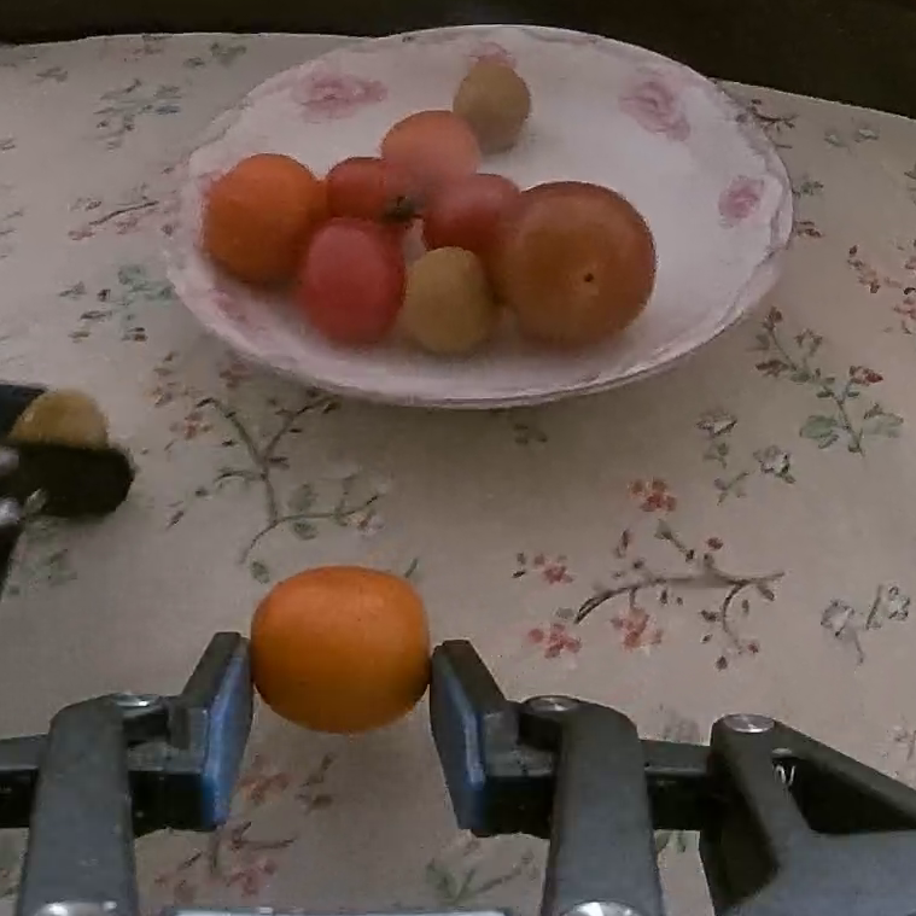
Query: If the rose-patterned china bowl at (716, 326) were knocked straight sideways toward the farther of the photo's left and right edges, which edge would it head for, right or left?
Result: left
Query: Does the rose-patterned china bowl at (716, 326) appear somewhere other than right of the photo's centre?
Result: no
